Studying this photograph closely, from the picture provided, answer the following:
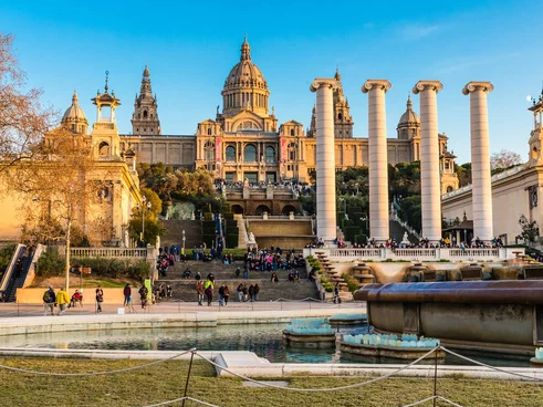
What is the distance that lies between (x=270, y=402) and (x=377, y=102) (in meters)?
46.8

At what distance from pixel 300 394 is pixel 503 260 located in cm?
4346

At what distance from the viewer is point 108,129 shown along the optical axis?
2524 inches

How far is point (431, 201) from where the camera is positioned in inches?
2200

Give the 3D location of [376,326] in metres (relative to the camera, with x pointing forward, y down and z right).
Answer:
(21.73, 3.67, 3.12)

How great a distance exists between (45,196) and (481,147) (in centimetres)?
3384

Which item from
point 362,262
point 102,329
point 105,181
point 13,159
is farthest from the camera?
point 105,181

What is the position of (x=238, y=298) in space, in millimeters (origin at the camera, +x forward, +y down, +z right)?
(42297, 5477, -1922)

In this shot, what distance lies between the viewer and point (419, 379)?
43.2 ft

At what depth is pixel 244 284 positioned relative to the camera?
43.3m

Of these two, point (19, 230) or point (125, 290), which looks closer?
point (125, 290)

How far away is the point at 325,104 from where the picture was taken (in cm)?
5526

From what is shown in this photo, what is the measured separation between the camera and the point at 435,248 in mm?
52214

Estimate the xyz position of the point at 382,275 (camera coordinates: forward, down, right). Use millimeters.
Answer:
(49689, 4928, 7526)

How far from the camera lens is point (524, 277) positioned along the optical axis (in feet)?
57.6

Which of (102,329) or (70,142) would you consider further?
(70,142)

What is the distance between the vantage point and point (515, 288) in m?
16.1

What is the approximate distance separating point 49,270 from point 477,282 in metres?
33.5

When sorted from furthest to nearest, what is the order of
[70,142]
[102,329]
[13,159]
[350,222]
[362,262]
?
[350,222], [362,262], [70,142], [13,159], [102,329]

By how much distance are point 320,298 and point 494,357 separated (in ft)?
85.9

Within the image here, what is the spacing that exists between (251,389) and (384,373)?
2798 millimetres

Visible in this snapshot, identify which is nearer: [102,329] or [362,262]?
[102,329]

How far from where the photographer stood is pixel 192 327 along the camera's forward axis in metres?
26.6
